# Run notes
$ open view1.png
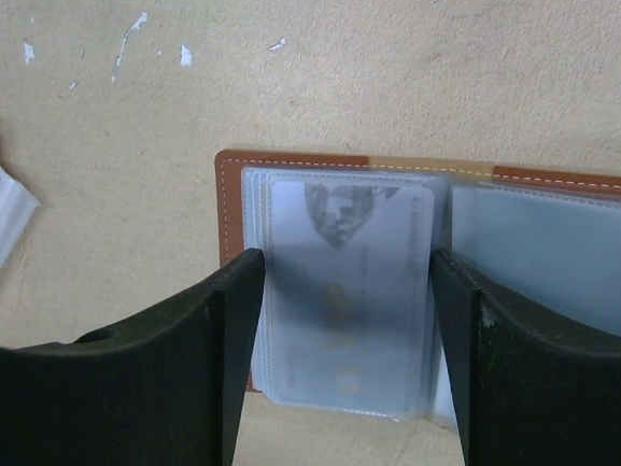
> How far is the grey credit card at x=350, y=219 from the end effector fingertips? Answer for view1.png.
Around 1.6 cm
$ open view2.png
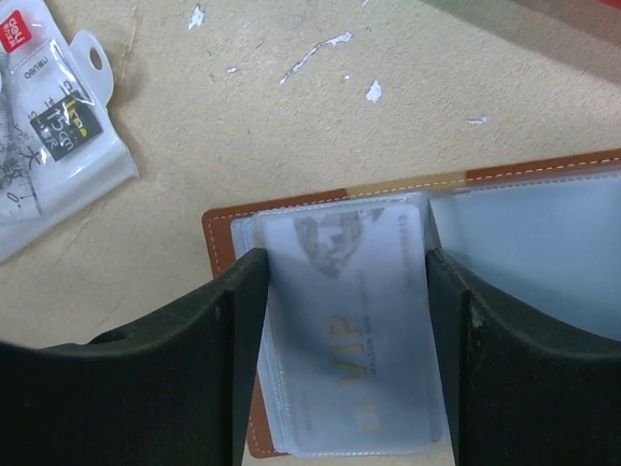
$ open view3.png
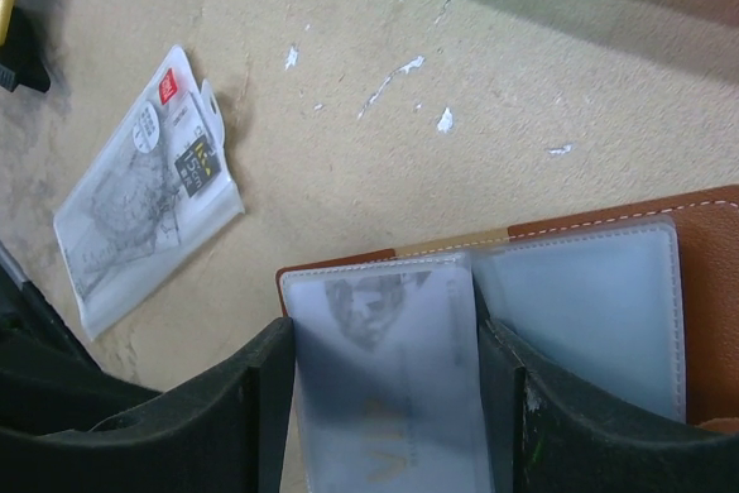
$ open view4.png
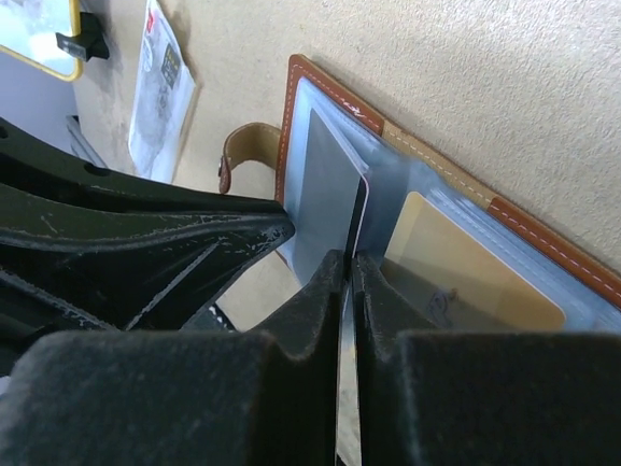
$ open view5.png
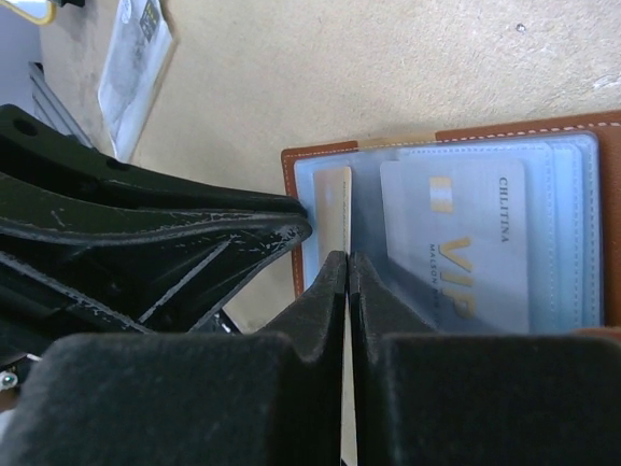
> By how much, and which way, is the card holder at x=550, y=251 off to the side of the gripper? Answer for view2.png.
Right by 6.8 cm
